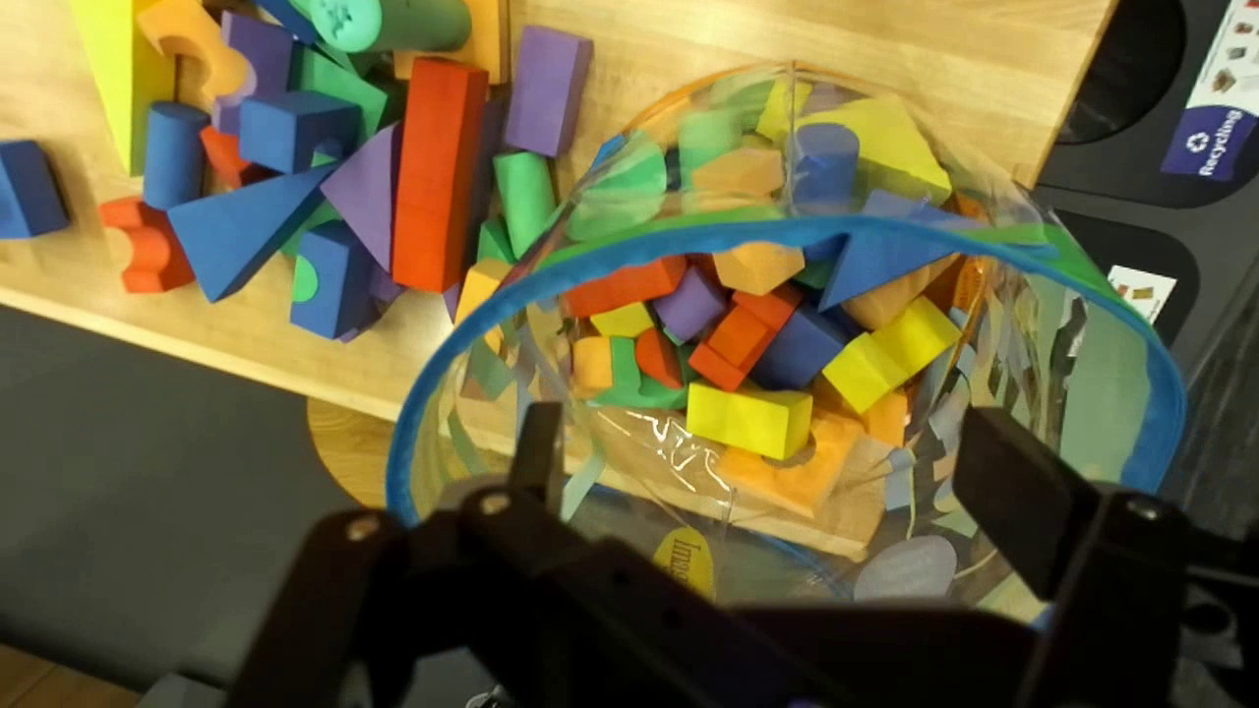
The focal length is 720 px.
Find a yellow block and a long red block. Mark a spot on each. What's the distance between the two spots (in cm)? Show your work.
Yellow block: pixel (749, 422), depth ≈ 47.8 cm
Long red block: pixel (441, 177), depth ≈ 46.5 cm
Difference in the image plane ≈ 25.6 cm
Depth difference = 47.8 − 46.5 = 1.3 cm
Distance = √(difference in the image plane² + depth difference²) = √(25.6² + 1.3²) = 25.6 cm
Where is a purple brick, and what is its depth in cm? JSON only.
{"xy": [549, 90], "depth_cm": 47.0}
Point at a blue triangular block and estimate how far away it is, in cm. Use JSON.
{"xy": [875, 266], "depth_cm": 40.9}
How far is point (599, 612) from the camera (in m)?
0.084
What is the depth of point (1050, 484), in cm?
12.6
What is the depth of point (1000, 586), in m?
0.326
